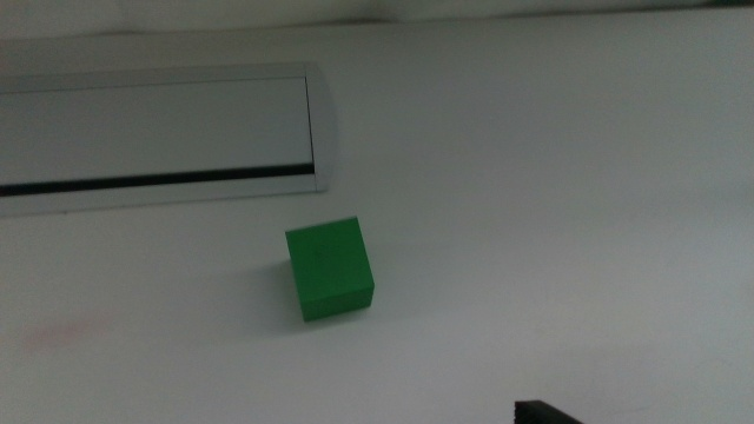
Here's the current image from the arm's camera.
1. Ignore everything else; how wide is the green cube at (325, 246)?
4.3 cm
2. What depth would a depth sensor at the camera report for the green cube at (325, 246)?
31.6 cm
